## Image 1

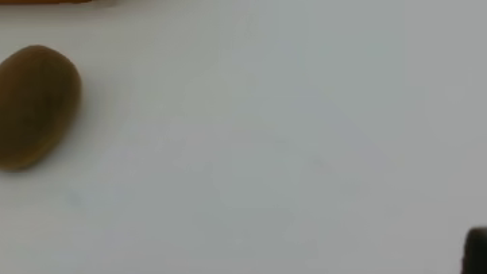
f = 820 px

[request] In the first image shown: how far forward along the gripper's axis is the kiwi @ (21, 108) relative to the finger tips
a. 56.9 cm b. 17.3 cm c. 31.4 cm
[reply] c
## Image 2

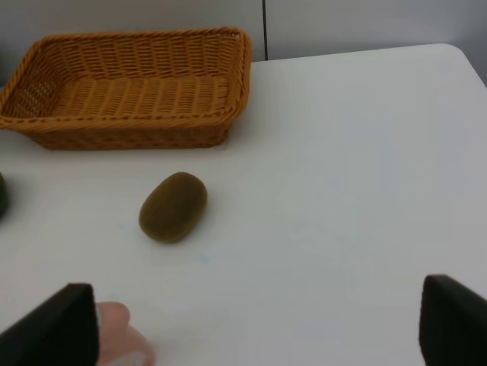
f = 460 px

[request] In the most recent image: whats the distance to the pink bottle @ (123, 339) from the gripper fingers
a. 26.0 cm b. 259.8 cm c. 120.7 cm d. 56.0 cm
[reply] a
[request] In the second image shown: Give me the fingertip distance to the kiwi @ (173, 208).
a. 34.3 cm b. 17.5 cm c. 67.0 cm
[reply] a
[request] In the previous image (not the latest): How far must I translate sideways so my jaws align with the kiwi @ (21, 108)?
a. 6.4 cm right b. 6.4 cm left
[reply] b
